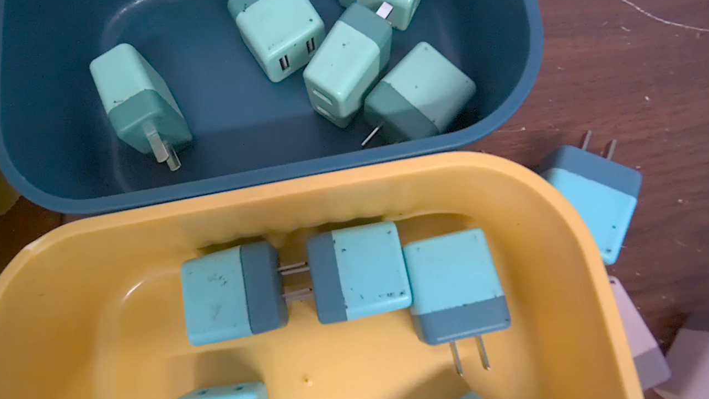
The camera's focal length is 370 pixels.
If a caption for this image read 'the teal-blue plug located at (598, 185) is on the right, the pale blue block located at (212, 275) is on the left', would the caption contain an error?
(A) no (B) yes
(A) no
Which would a vertical shutter slit moving right-to-left across the frame expose first, the pale blue block located at (212, 275) or the teal-blue plug?
(A) the teal-blue plug (B) the pale blue block
(A) the teal-blue plug
Turn the image a quarter turn anticlockwise: which of the pale blue block located at (212, 275) or the teal-blue plug is then nearer the left-hand edge?
(A) the pale blue block (B) the teal-blue plug
(B) the teal-blue plug
Sweeping your eyes across from the left edge, would the yellow tray located at (83, 360) be seen before or after the midpoint?
(A) after (B) before
(B) before
